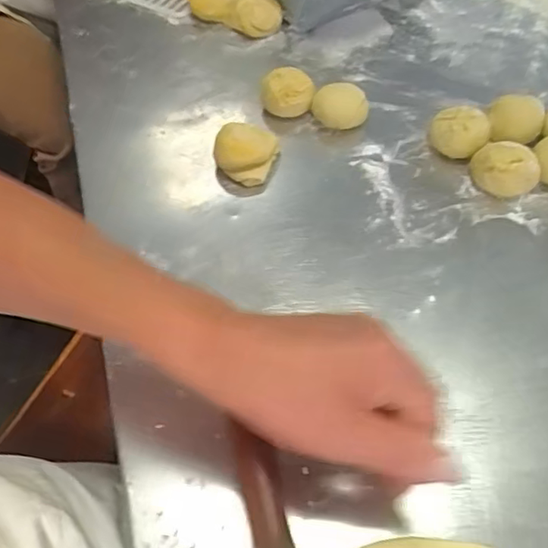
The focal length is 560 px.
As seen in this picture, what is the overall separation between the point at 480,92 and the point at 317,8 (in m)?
0.181

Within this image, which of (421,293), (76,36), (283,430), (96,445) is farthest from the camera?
(76,36)

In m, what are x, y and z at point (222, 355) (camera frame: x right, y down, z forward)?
(-0.024, 0.038, 0.263)

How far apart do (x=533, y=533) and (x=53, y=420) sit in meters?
0.422

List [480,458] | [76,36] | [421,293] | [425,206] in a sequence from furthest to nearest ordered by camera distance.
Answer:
[76,36]
[425,206]
[421,293]
[480,458]

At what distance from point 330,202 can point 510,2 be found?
318 millimetres

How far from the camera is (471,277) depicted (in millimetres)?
413

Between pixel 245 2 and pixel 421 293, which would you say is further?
pixel 245 2

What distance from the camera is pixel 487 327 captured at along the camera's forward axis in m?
0.394

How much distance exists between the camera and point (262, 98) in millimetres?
504

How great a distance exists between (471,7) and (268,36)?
0.212 meters

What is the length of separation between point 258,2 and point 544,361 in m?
0.440

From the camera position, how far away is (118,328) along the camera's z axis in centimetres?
27.5

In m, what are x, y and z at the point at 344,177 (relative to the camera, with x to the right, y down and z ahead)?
(0.059, -0.081, 0.473)

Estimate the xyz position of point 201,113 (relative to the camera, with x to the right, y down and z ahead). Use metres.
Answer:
(-0.069, -0.153, 0.527)

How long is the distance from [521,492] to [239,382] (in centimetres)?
19.1

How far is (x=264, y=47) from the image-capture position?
0.582 meters

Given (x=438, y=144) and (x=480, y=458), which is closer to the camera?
(x=480, y=458)

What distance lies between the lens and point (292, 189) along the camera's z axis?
1.538 feet

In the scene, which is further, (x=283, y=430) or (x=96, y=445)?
(x=96, y=445)

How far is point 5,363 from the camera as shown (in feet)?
4.621

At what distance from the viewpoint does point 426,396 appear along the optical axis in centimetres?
27.5

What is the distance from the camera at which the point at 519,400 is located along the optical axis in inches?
14.45
